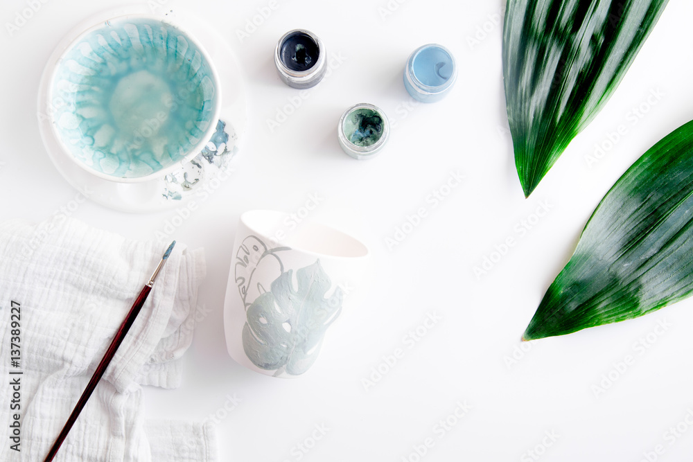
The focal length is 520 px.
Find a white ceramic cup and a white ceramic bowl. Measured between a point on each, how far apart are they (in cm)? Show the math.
White ceramic cup: at (286, 290), depth ≈ 28.6 cm
White ceramic bowl: at (134, 98), depth ≈ 34.5 cm
Gap across the image ≈ 16.2 cm
Depth gap = 34.5 - 28.6 = 5.9 cm
Straight-line distance = √(gap across the image² + depth gap²) = √(16.2² + 5.9²) = 17.2 cm
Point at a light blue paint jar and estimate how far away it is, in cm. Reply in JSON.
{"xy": [430, 73], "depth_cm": 35.4}
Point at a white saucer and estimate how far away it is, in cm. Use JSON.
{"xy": [188, 171], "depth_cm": 34.9}
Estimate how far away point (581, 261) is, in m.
0.356
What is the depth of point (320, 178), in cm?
35.8
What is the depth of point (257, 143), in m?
0.357
